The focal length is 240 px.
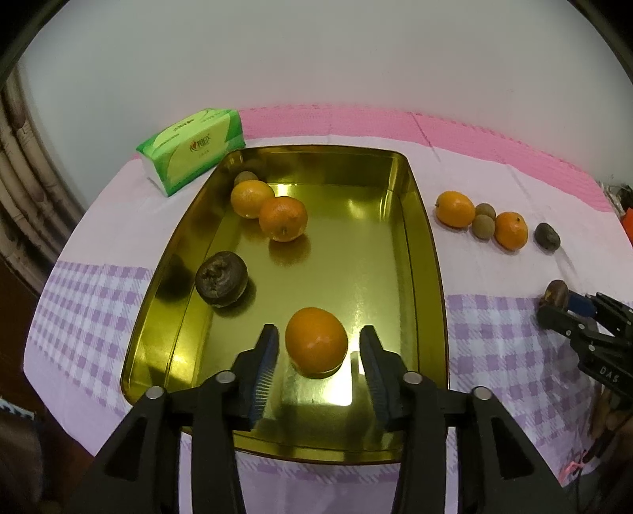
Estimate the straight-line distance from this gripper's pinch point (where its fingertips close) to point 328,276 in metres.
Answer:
0.06

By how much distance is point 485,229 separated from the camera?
7.54 inches

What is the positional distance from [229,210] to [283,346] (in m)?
0.14

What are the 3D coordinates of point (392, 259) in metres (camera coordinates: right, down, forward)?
(0.061, -0.006, 0.192)

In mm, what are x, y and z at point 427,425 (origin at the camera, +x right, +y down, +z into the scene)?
(29, 42, 49)

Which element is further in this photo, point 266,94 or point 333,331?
point 266,94

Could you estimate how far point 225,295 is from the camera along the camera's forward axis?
159 mm

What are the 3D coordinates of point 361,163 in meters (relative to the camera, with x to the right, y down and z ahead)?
(0.043, -0.099, 0.216)

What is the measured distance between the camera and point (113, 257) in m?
0.21

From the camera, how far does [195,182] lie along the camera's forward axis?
10.60 inches

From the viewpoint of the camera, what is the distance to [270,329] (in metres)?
0.10

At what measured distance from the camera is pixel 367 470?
0.11 m

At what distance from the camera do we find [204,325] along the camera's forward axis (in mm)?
164

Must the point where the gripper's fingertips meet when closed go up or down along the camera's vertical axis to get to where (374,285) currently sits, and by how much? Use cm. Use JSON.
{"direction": "up", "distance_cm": 2.1}

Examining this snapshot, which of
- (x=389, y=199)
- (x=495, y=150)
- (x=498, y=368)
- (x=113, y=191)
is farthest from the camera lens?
(x=495, y=150)

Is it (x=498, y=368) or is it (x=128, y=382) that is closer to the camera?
(x=128, y=382)

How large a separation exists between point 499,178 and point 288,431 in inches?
15.44

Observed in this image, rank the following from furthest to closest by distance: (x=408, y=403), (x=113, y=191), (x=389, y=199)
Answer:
1. (x=113, y=191)
2. (x=389, y=199)
3. (x=408, y=403)

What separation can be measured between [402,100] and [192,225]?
17.26 inches

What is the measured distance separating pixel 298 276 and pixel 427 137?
0.32 m

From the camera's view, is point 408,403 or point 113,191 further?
point 113,191

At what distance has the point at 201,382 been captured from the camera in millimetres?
140

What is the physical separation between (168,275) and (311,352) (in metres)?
0.11

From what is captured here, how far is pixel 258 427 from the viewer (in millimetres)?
125

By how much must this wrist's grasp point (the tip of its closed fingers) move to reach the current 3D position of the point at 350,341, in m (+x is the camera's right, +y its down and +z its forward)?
(0.022, 0.015, 0.026)

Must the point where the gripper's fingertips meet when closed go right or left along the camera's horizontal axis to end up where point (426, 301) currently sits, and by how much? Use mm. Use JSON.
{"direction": "right", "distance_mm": 69}

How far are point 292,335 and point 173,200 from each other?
0.784 ft
